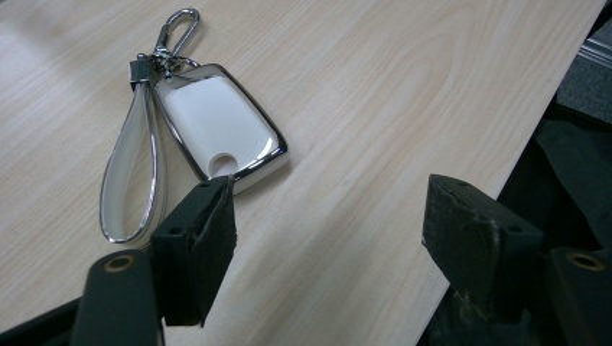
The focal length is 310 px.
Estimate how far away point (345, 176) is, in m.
0.145
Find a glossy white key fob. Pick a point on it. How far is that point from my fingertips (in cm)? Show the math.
Where the fingertips would meet: at (332, 193), depth: about 11.4 cm
Glossy white key fob: at (228, 136), depth: about 13.8 cm
Ahead = object depth - fingertip depth = 13.8 - 11.4 = 2.4 cm
Right of the fingertips: about -4.4 cm
Down from the fingertips: about -2.4 cm
Straight-line distance = sqrt(ahead^2 + right^2 + down^2) = sqrt(2.4^2 + (-4.4)^2 + (-2.4)^2) = 5.6 cm
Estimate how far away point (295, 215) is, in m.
0.138
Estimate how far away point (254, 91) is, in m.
0.164
